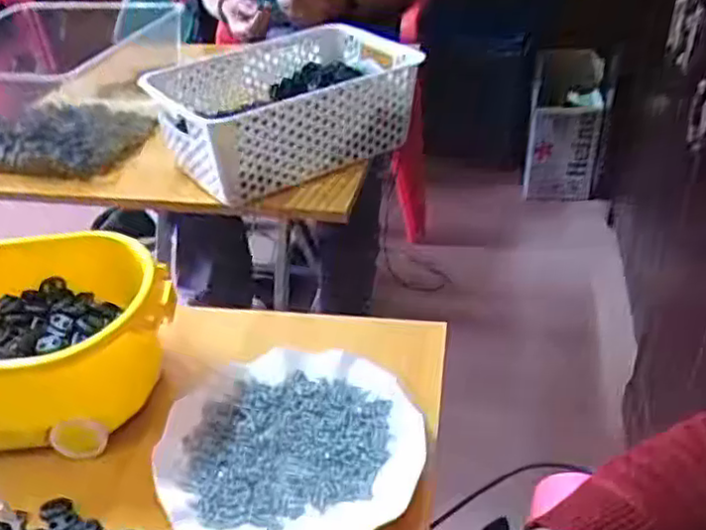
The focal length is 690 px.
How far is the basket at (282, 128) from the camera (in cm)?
87.7
